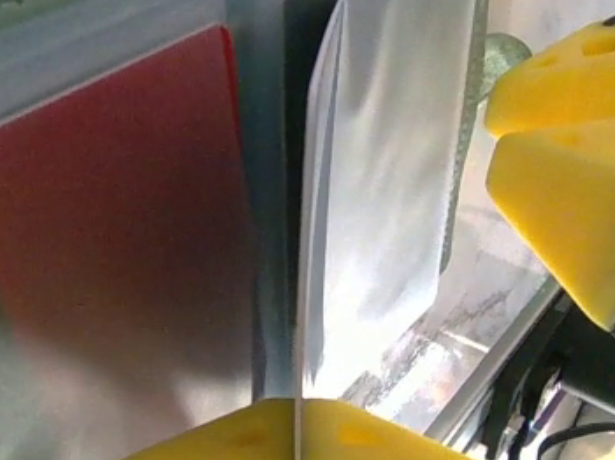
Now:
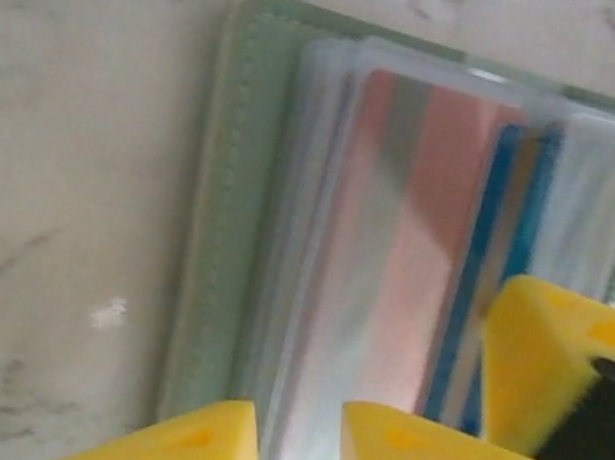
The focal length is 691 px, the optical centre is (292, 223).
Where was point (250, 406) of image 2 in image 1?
moved
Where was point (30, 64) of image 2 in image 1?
out of view
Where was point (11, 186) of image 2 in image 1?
out of view
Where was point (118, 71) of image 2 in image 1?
out of view
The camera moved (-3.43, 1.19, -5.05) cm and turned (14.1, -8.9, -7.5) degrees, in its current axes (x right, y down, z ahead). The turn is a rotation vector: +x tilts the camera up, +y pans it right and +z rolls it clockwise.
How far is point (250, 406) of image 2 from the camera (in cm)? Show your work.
In image 1: it moved, so can't triangulate
Depth by eye: about 8.8 cm
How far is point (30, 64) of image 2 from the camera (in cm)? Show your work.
In image 1: out of view, so can't triangulate
Depth by eye: about 8.2 cm
